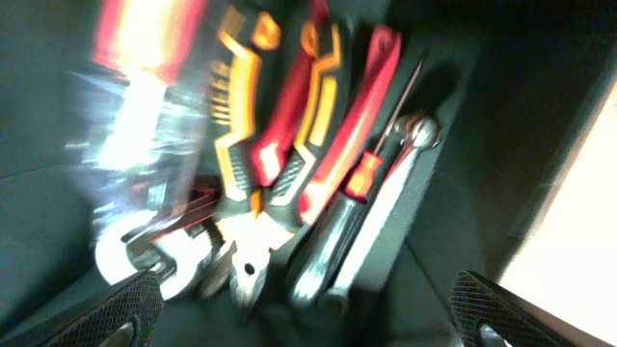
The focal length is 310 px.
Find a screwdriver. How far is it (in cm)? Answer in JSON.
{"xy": [362, 176], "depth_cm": 15.4}
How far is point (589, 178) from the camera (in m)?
0.165
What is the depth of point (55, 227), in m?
0.147
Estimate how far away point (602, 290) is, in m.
0.183
